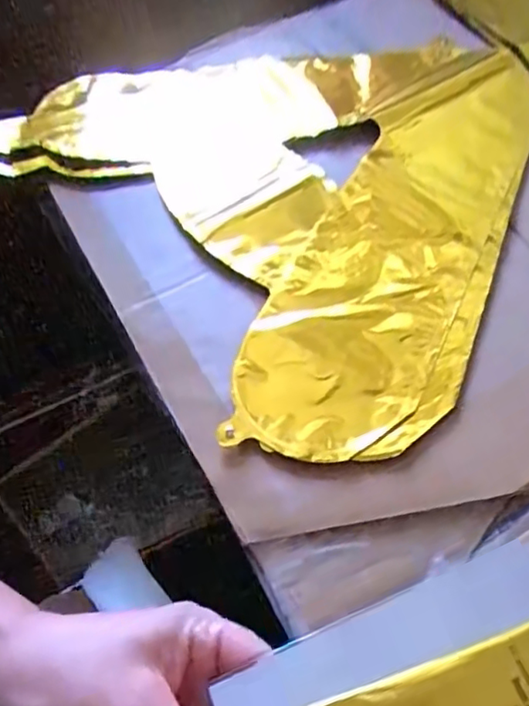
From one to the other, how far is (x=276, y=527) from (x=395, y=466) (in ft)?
0.23

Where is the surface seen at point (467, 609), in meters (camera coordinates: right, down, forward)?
(0.092, 0.116, 0.267)

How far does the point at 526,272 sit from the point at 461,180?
8.9cm

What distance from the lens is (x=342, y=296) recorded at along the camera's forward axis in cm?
38.9

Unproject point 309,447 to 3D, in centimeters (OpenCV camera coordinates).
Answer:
(2.4, 5.1, 33.0)

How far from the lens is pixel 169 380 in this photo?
37.1 cm

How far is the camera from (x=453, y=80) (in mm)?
506

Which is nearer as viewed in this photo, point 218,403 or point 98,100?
point 218,403

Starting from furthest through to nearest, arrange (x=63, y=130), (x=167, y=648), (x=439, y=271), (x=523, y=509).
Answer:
1. (x=63, y=130)
2. (x=439, y=271)
3. (x=523, y=509)
4. (x=167, y=648)

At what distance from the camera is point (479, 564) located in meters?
0.29

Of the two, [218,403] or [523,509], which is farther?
[218,403]

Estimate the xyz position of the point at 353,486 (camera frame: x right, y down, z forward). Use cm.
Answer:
(4.7, 7.0, 31.8)

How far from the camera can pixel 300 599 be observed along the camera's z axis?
0.29 metres

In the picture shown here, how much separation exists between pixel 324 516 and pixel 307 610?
0.05 m

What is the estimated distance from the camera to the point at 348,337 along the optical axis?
1.217ft

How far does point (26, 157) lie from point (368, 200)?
266 mm

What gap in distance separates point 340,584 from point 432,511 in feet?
0.20

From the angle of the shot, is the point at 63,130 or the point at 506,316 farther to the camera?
the point at 63,130

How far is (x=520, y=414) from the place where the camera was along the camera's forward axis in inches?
13.09

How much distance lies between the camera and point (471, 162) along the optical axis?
0.45 m

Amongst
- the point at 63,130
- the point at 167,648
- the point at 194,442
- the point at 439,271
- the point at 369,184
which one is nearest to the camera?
the point at 167,648

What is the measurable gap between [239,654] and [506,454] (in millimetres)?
170

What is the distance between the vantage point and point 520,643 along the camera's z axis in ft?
0.84
